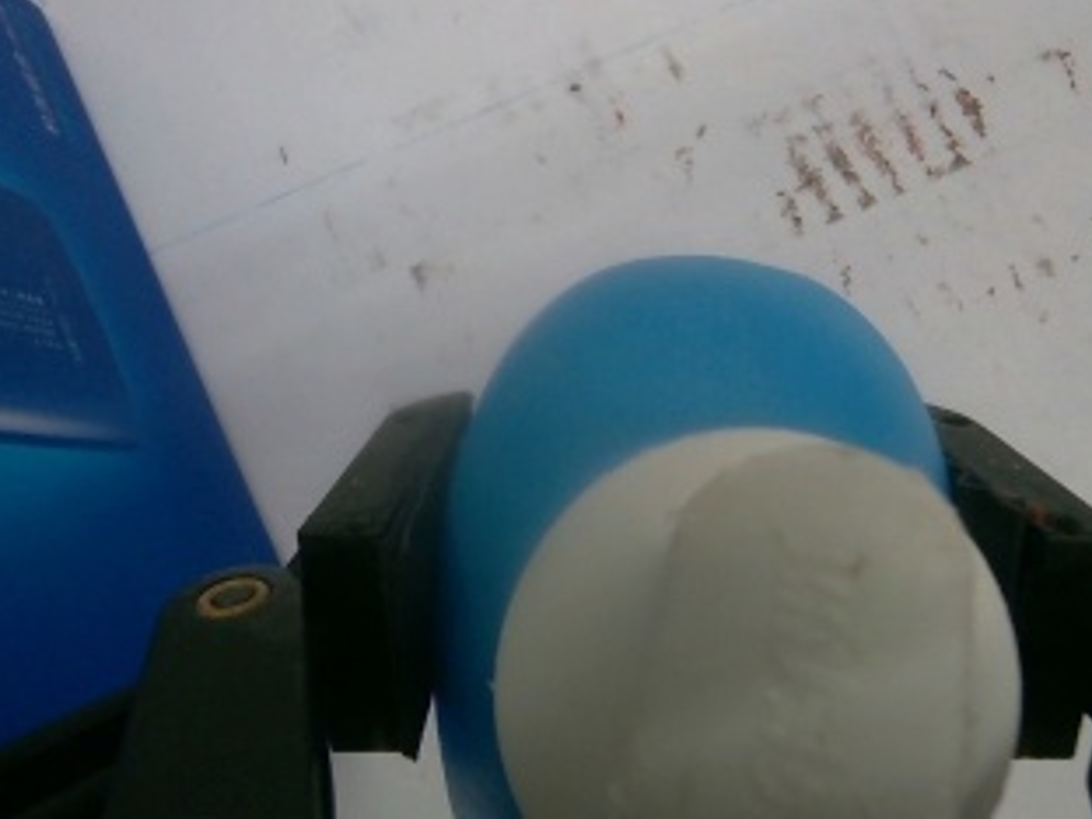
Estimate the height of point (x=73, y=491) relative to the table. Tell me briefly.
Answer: Its height is 7.5 cm.
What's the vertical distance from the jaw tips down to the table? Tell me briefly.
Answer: I'd estimate 12.1 cm.
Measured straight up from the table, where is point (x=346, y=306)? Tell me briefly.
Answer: It's 0.0 cm up.
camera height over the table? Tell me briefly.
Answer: It's 23.5 cm up.
